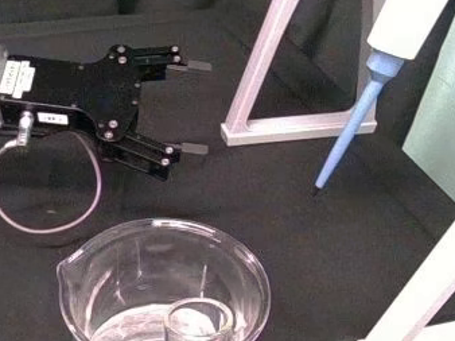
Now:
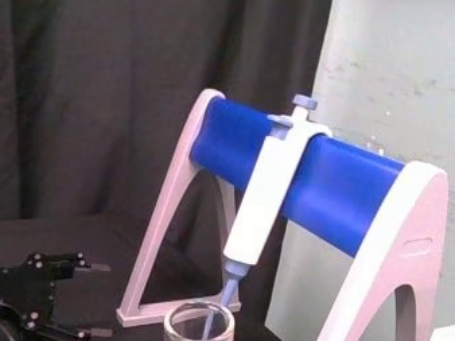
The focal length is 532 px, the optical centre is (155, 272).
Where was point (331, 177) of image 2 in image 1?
out of view
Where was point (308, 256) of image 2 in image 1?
out of view
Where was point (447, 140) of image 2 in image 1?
out of view
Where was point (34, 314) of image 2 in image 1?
[113, 123]
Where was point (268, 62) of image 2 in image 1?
out of view
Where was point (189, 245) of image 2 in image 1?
[318, 51]
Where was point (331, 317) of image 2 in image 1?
out of view
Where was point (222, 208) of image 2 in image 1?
out of view
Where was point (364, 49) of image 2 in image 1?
out of view
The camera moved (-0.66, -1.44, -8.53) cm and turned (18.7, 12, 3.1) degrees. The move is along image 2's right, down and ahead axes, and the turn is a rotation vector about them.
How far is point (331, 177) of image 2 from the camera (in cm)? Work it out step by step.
In image 1: out of view, so can't triangulate
Depth by eye ≈ 39.1 cm
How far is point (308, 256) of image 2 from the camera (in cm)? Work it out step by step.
In image 1: out of view, so can't triangulate
Depth by eye ≈ 101.5 cm
